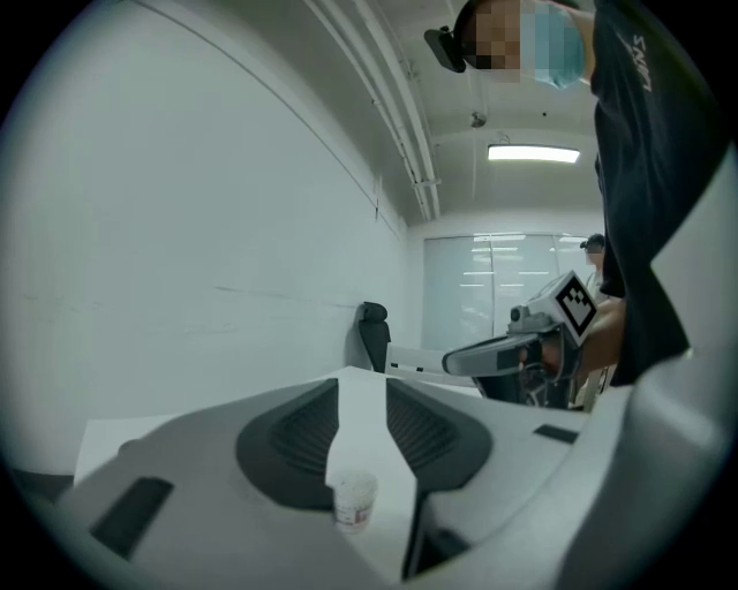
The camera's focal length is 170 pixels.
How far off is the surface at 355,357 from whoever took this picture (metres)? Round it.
The camera is 1.35 metres from the surface at 355,357.
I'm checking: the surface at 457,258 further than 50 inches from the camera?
yep
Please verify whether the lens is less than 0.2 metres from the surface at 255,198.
nope
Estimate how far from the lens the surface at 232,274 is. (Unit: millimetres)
Maybe 555 millimetres.
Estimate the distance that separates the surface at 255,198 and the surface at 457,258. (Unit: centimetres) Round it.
Close to 273 centimetres.
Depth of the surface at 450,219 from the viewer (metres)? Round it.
That's 2.68 metres.
